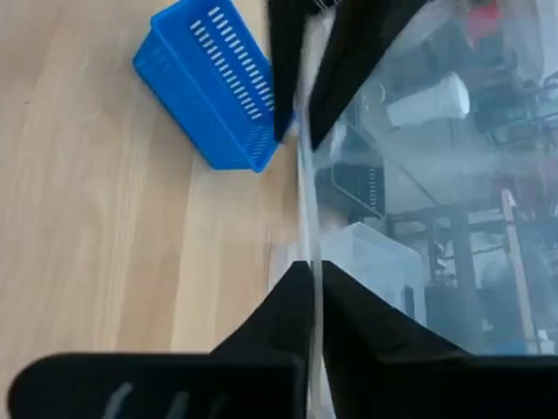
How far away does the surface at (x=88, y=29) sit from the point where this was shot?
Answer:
About 29.9 centimeters
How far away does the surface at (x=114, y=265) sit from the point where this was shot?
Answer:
About 28.3 centimeters
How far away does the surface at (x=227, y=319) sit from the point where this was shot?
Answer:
About 36.6 centimeters
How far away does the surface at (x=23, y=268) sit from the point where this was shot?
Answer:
About 23.3 centimeters
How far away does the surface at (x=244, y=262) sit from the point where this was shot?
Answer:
About 40.2 centimeters
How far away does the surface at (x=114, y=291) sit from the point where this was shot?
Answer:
About 27.9 centimeters
